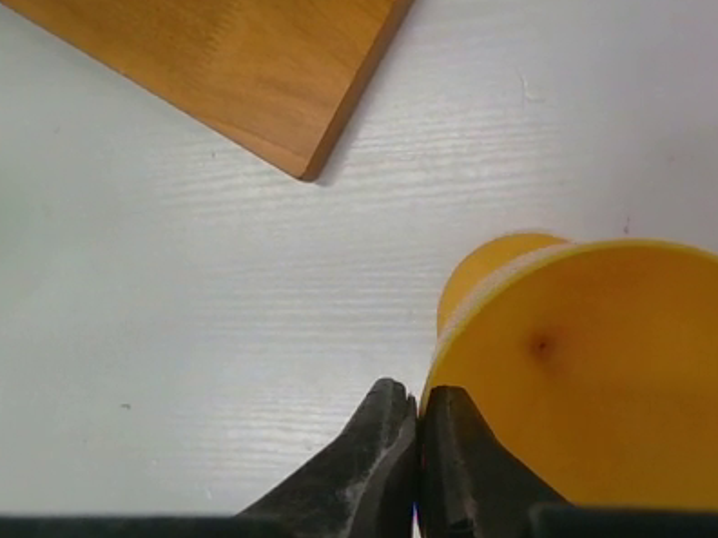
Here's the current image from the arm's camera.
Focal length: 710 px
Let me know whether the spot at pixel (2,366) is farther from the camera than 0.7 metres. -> No
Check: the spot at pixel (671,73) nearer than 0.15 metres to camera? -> No
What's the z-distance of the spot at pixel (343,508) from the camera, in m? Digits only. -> 0.079
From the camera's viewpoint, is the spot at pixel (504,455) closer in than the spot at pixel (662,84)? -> Yes
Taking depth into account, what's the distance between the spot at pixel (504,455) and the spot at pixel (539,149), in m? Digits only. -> 0.219
